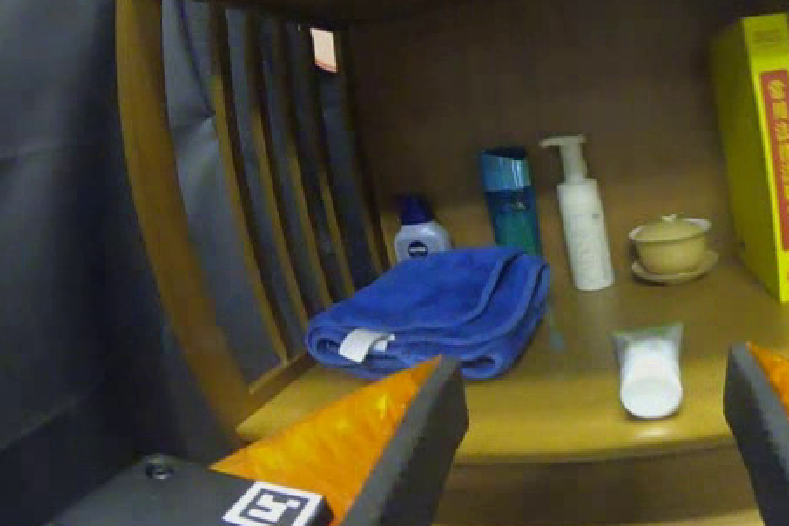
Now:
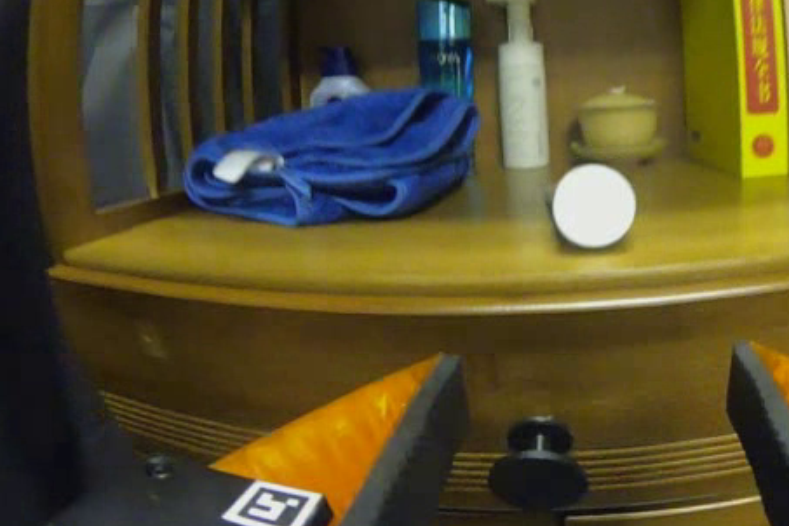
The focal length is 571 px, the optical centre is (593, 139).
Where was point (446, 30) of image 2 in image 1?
[509, 181]
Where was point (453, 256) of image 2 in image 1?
[548, 418]
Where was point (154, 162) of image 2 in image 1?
[277, 328]
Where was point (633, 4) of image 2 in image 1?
[674, 123]
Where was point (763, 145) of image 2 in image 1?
out of view
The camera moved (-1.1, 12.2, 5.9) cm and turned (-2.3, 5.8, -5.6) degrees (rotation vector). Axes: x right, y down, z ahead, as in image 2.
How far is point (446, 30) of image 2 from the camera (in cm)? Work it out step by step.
Same point in image 1: (509, 181)
Lens distortion: too large to triangulate
Depth by eye ≈ 49.8 cm
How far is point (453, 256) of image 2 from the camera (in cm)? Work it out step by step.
Same point in image 1: (548, 418)
Lens distortion: too large to triangulate
Depth by eye ≈ 25.1 cm
